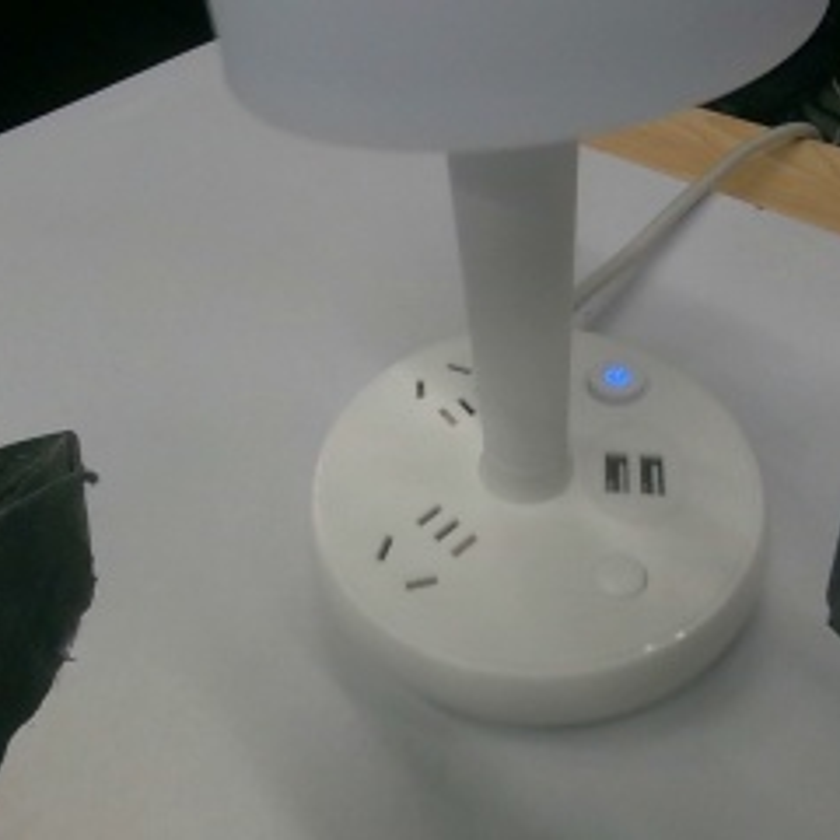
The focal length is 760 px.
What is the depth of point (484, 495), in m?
0.196
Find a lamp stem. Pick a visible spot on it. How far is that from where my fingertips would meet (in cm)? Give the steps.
Where the fingertips would meet: at (440, 464), depth ≈ 11.2 cm
Lamp stem: at (519, 183), depth ≈ 13.0 cm
Ahead = object depth - fingertip depth = 13.0 - 11.2 = 1.8 cm
Right of the fingertips ≈ 1.5 cm
Down from the fingertips ≈ -4.7 cm
Total distance = √(ahead² + right² + down²) = √(1.8² + 1.5² + (-4.7)²) = 5.3 cm
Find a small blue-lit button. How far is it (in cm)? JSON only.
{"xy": [614, 383], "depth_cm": 21.5}
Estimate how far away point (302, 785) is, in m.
0.182
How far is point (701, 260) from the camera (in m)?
0.293
